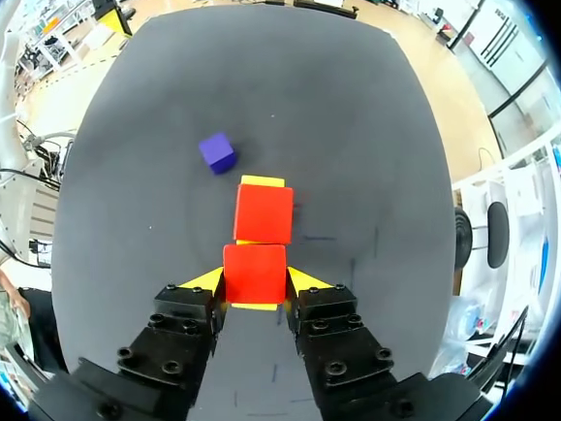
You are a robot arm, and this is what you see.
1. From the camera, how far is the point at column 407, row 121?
27 centimetres.
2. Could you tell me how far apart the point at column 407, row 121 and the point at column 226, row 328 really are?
40 centimetres.
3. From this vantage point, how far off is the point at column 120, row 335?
18 centimetres.
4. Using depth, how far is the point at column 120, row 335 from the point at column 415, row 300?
41 centimetres.
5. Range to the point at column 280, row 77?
26 centimetres.
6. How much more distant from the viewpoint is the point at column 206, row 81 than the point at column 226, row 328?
5 centimetres.
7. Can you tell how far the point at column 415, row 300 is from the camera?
23 centimetres.
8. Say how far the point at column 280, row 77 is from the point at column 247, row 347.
37 centimetres.
